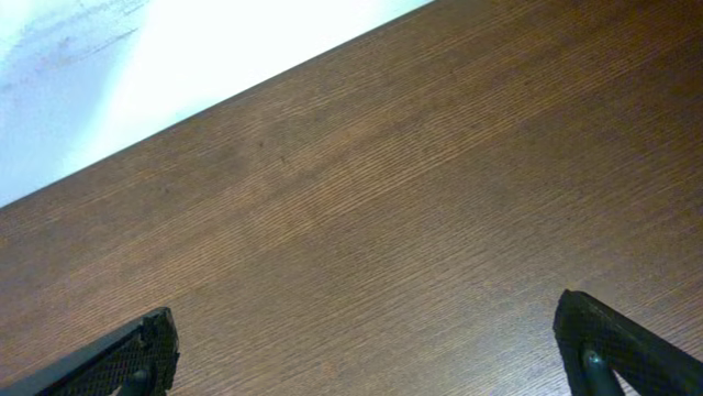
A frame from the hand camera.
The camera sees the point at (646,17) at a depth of 33.0 cm.
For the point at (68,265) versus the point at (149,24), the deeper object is the point at (68,265).
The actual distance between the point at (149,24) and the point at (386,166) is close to 21.6 cm.
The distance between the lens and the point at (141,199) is 32.5 cm.
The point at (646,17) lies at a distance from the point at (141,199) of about 49.8 cm.
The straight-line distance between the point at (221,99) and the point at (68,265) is 20.4 cm.
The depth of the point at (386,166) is 31.8 cm.
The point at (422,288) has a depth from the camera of 29.7 cm.
